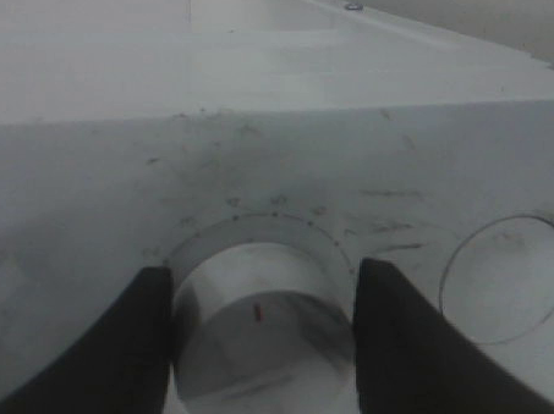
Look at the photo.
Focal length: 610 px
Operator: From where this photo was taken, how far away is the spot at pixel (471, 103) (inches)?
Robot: Estimated at 5.1 inches.
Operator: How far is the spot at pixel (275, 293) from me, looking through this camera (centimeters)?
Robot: Its depth is about 11.1 centimeters.
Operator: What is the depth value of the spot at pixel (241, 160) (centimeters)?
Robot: 11.8 centimeters or so.
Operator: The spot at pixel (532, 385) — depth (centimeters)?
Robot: Maybe 17.2 centimeters.
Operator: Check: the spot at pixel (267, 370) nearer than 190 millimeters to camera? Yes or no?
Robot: Yes.
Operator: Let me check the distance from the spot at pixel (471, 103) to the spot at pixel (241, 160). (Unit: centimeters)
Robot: Looks like 5.1 centimeters.
